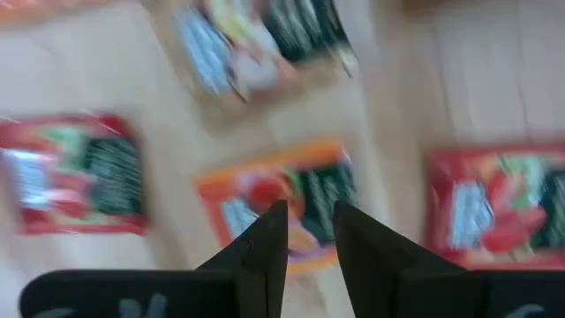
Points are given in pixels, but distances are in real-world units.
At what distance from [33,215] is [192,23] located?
0.138 metres

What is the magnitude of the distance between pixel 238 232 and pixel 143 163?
2.36 inches

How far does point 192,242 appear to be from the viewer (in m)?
0.154

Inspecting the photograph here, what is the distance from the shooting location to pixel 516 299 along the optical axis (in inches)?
1.42

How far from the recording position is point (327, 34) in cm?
12.0

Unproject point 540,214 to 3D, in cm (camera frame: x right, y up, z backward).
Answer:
(11.6, -2.4, -12.8)

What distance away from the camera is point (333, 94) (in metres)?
0.128

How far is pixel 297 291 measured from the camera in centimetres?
15.6

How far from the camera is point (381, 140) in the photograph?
132 millimetres

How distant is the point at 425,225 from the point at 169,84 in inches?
5.51

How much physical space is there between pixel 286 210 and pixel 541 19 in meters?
0.127

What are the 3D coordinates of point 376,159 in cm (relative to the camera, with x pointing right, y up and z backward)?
(4.3, 0.1, -13.4)

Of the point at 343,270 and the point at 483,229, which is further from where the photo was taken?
the point at 483,229

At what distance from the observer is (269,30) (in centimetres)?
12.1

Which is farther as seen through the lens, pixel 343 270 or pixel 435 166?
pixel 435 166

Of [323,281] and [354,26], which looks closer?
[354,26]

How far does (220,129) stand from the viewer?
13.7 cm
